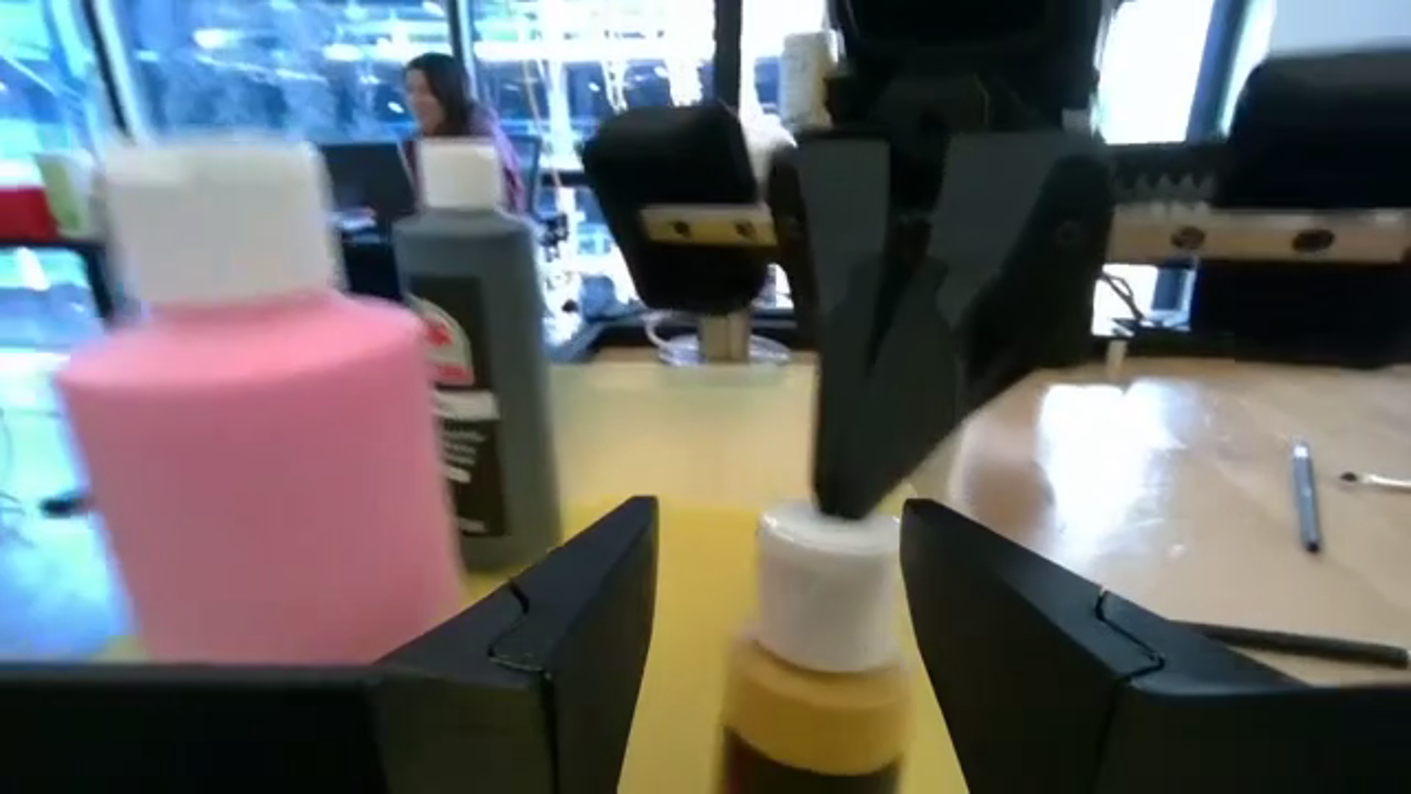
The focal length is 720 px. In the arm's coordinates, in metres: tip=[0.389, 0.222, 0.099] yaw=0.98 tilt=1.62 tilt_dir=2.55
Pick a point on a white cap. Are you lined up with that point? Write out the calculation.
White cap: pixel (827, 607)
Going straight down, the gripper lands at: (777, 550)
Error right in the picture ≈ 0.007 m
Error up in the picture ≈ -0.005 m
Picture right, in the arm's axes = (cos(yaw), sin(yaw)) = (cos(0.98), sin(0.98)) = (0.557, 0.830)
Picture up, in the arm's axes = (-sin(yaw), cos(yaw)) = (-0.830, 0.557)
Move = error right · picture right + error up · picture up = 0.007 · (0.557, 0.830) + (-0.005) · (-0.830, 0.557) = (0.008, 0.003) m
Goal = tip + move = (0.389, 0.222) + (0.008, 0.003) = (0.397, 0.225) m
Distance to move = √(0.008² + 0.003²) = 0.009 m
Lined up (within 0.02 m)? 0.009 < 0.02, so yes
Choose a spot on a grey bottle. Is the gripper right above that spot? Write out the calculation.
Grey bottle: pixel (490, 365)
Going straight down, the gripper lands at: (777, 550)
Error right in the picture ≈ -0.092 m
Error up in the picture ≈ 0.154 m
Picture right, in the arm's axes = (cos(yaw), sin(yaw)) = (cos(0.98), sin(0.98)) = (0.557, 0.830)
Picture up, in the arm's axes = (-sin(yaw), cos(yaw)) = (-0.830, 0.557)
Move = error right · picture right + error up · picture up = -0.092 · (0.557, 0.830) + 0.154 · (-0.830, 0.557) = (-0.179, 0.009) m
Goal = tip + move = (0.389, 0.222) + (-0.179, 0.009) = (0.210, 0.231) m
Distance to move = √((-0.179)² + 0.009²) = 0.179 m
Lined up (within 0.02 m)? 0.179 ≥ 0.02, so no
